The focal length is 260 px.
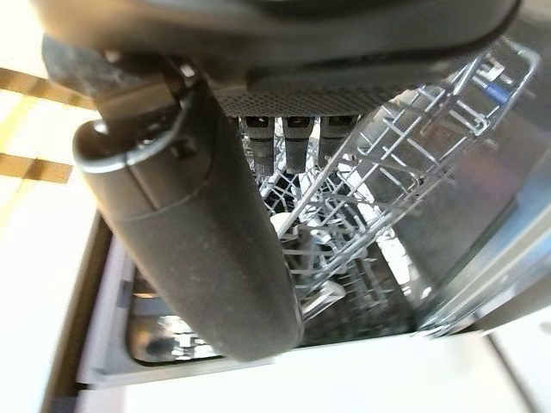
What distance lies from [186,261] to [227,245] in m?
0.010

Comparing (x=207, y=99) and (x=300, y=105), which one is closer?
(x=207, y=99)

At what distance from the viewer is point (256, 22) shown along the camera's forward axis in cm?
4.2

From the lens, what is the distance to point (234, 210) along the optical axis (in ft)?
0.197

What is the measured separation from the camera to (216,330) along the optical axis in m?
0.077

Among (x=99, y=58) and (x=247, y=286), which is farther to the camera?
(x=247, y=286)

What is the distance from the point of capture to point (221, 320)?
7.5cm

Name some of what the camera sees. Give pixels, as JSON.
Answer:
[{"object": "wire rack", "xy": [388, 189]}]

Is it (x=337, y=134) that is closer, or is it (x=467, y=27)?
(x=467, y=27)

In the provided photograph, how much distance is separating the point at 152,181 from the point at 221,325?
1.86 inches

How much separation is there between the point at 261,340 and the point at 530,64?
0.311 metres

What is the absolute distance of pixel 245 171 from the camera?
0.063 metres

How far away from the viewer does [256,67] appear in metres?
0.053

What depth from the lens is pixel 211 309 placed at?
72mm

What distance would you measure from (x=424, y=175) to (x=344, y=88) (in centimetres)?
20.1

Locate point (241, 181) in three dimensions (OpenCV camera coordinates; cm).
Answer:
(-0.8, -0.8, 6.1)

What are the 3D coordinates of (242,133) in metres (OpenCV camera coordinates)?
(-0.016, -0.041, 0.130)

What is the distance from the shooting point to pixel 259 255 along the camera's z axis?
0.226 feet
